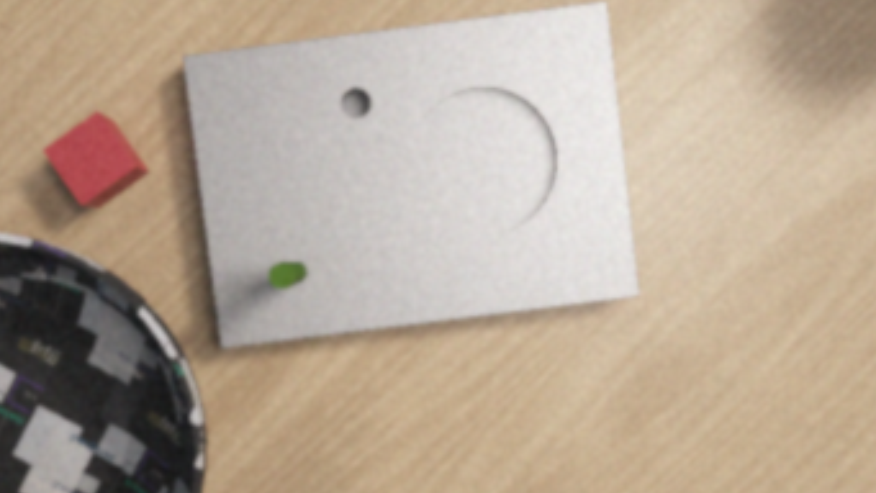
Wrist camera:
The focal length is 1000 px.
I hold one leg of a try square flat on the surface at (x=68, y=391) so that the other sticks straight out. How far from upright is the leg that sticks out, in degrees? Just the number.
0
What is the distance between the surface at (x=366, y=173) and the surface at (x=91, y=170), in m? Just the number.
0.088
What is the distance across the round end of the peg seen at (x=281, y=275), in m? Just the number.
0.007
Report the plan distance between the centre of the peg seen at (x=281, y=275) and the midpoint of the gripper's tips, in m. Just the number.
0.051
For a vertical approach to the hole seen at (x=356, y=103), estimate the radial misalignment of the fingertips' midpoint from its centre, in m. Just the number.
0.088
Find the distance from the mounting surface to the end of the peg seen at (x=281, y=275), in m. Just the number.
0.067
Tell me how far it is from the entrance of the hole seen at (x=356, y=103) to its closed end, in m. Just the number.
0.010
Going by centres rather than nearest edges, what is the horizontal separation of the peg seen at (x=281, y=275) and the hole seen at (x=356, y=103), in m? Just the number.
0.058
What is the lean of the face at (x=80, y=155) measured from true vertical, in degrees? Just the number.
90
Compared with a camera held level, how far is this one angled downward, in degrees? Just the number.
85
